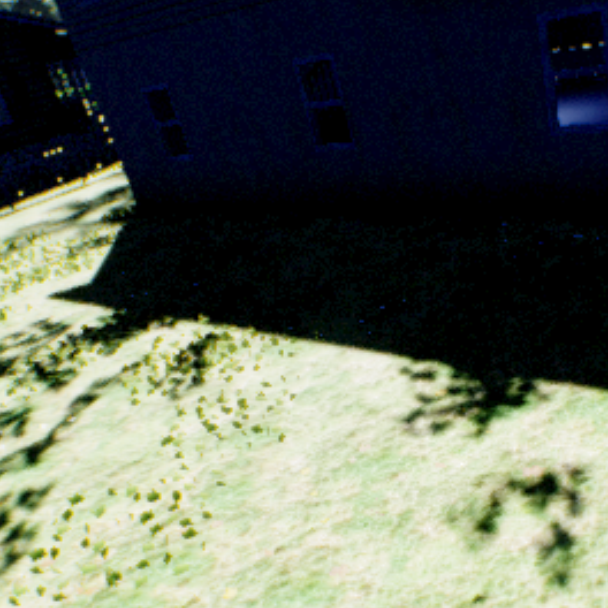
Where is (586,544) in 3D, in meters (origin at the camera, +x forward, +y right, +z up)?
(4.39, 1.83, -1.56)

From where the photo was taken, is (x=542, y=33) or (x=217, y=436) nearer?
(x=217, y=436)

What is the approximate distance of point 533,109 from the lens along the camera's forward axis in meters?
11.0

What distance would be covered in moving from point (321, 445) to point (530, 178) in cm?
679

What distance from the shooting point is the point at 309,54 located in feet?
45.4

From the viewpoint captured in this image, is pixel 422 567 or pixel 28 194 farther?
pixel 28 194

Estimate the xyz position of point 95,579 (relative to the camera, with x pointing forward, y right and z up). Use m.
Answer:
(5.64, -1.57, -2.13)

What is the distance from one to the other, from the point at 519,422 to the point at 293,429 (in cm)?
216

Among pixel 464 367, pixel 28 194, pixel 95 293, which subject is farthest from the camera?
pixel 28 194

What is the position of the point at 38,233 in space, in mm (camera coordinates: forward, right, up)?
(19893, -6356, 1503)

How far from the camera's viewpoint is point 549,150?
11.1 metres

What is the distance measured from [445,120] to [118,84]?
29.8 feet

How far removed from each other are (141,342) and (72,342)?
136 centimetres

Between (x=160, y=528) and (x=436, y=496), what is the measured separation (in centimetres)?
229

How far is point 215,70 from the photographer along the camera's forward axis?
52.0 ft

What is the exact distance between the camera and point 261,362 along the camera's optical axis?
864 centimetres

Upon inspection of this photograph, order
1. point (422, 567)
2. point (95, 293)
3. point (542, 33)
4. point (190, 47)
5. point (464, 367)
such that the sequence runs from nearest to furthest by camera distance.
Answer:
point (422, 567), point (464, 367), point (542, 33), point (95, 293), point (190, 47)

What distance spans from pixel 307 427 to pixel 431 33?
7.39 metres

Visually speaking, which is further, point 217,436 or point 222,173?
point 222,173

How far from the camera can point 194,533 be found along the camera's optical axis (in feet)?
19.0

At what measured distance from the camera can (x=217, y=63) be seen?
15.7 m

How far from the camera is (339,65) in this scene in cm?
1343

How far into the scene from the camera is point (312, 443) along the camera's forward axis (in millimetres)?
6614
